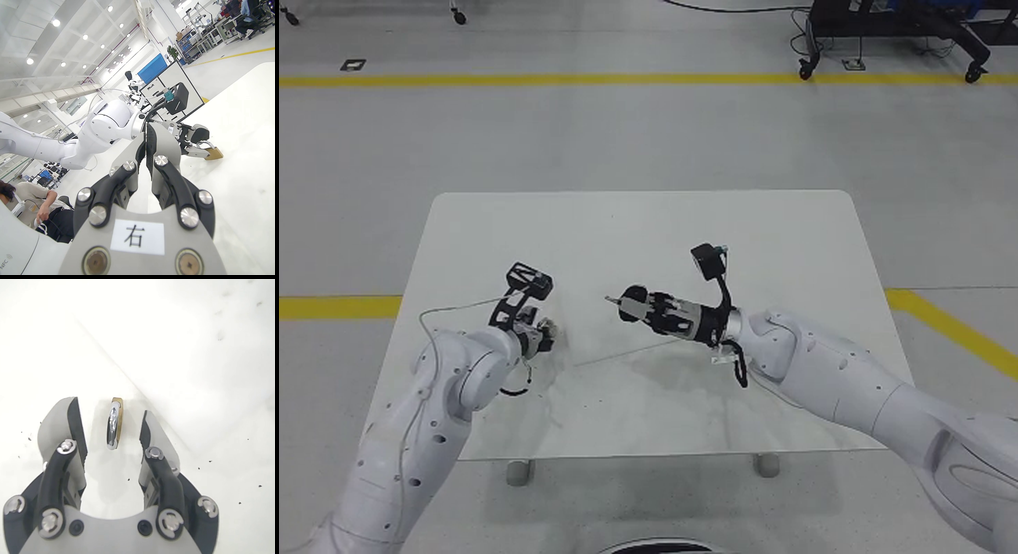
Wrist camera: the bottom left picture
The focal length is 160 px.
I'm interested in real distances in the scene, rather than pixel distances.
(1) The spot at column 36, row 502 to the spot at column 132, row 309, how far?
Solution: approx. 17.8 cm
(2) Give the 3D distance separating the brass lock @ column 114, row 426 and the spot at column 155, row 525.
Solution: approx. 6.8 cm
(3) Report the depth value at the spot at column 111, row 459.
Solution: approx. 17.4 cm
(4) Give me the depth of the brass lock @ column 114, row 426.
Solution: approx. 11.6 cm
